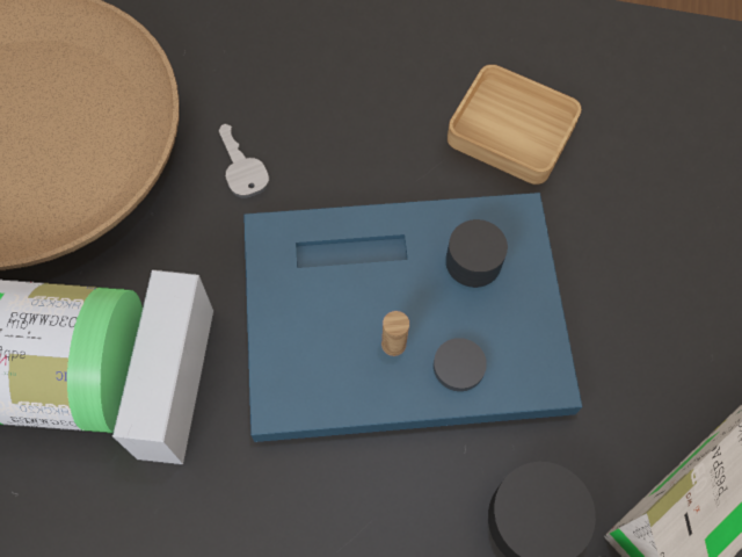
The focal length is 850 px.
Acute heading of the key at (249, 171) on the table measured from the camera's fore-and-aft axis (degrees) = 26 deg
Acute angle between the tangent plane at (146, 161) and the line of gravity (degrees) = 62 deg
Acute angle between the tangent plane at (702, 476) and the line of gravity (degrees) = 35 deg
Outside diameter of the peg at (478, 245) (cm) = 3 cm
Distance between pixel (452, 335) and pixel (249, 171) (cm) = 16 cm
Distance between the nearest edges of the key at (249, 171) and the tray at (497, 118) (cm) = 11 cm
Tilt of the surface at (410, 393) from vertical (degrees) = 90 deg
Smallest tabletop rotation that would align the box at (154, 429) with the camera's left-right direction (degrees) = 84 deg
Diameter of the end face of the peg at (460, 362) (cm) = 3 cm
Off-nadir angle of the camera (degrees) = 25 deg
